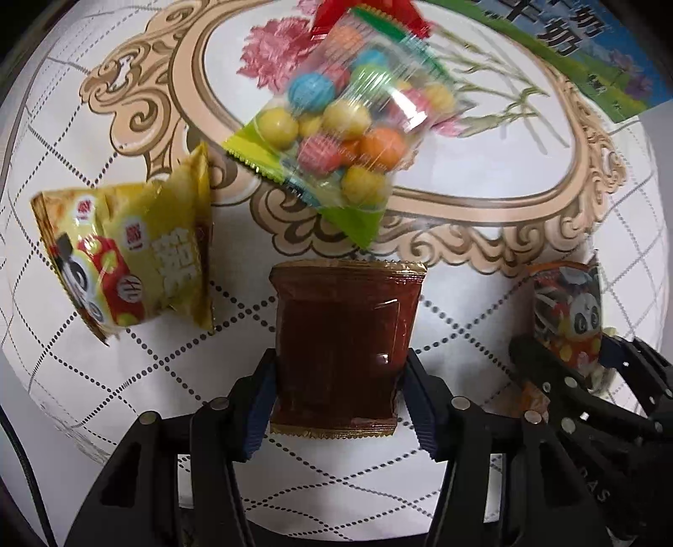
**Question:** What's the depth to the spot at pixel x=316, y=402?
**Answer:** I'd estimate 9.8 cm.

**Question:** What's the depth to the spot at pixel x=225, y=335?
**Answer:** I'd estimate 11.1 cm.

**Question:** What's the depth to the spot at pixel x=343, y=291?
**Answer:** I'd estimate 9.1 cm.

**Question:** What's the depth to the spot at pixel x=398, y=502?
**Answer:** I'd estimate 13.6 cm.

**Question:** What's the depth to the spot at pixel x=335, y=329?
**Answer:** I'd estimate 9.3 cm.

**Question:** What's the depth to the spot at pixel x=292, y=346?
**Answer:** I'd estimate 9.5 cm.

